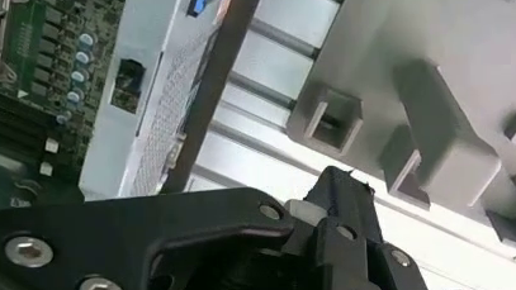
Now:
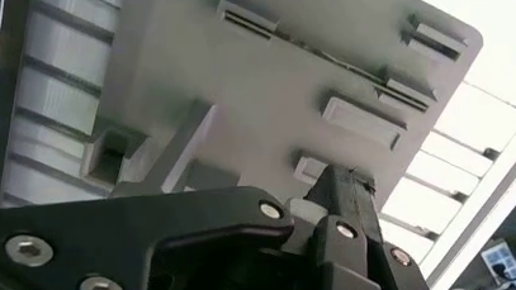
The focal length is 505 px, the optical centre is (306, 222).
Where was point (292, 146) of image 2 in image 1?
[509, 110]
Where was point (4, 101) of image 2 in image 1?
[222, 63]
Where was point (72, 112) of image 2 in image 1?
[282, 75]
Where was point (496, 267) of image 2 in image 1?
out of view
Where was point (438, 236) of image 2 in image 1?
out of view
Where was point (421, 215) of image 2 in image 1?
out of view
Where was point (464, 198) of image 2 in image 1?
out of view
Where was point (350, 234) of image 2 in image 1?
moved
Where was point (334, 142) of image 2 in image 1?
out of view
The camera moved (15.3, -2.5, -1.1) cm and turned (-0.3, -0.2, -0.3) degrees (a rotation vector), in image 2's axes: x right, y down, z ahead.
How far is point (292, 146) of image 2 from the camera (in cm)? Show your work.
In image 1: (509, 110)
Lens distortion: small
Without the rotation = (509, 110) rotated by (0.3, 0.2, 0.3) degrees = (512, 108)
Parallax in x = 512 − 292 = 220 px
Pixels from centre = 512 − 306 = 206 px
Depth = (focal length × move right − pixels from centre × move ahead) ÷ parallax = (505 × 15.3 − 206 × (-1.1)) ÷ 220 = (7726.5 − (-226.6)) ÷ 220 = 7953.1 ÷ 220 = 36.2 cm
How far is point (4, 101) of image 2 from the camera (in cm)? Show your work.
In image 1: (222, 63)
Lens distortion: small
Without the rotation = (222, 63) rotated by (0.3, 0.2, 0.3) degrees = (225, 60)
Parallax in x = 225 − 4 = 221 px
Pixels from centre = 225 − 306 = -81 px
Depth = (focal length × move right − pixels from centre × move ahead) ÷ parallax = (505 × 15.3 − (-81) × (-1.1)) ÷ 221 = (7726.5 − 89.1) ÷ 221 = 7637.4 ÷ 221 = 34.6 cm
